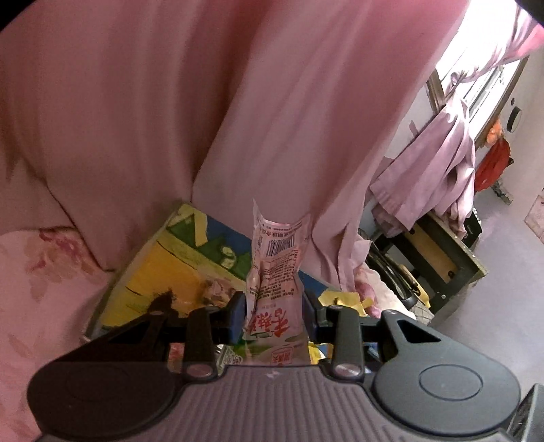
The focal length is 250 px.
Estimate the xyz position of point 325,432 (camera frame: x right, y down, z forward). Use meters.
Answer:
(0.010, 0.040, 0.039)

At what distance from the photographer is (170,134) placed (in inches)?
10.56

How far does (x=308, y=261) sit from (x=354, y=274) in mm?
115

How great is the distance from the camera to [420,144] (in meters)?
0.60

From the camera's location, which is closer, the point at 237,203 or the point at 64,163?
the point at 64,163

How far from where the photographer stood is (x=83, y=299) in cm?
15.9

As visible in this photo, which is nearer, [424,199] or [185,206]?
[185,206]

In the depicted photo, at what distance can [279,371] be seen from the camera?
0.200 feet

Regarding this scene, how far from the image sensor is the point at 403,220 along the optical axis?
0.65 metres

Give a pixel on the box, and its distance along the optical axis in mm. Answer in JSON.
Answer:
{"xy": [160, 272], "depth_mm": 253}

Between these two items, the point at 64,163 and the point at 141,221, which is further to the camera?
the point at 141,221

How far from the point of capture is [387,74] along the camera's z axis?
0.29 m

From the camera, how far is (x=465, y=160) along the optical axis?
0.63 meters

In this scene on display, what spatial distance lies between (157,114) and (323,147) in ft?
0.84

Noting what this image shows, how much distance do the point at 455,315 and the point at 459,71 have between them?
5.136 ft

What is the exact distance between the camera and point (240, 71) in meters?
0.23

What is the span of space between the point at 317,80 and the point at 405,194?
1.494ft

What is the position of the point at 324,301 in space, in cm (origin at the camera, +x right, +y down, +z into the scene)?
(8.5, 10.8, 40.8)
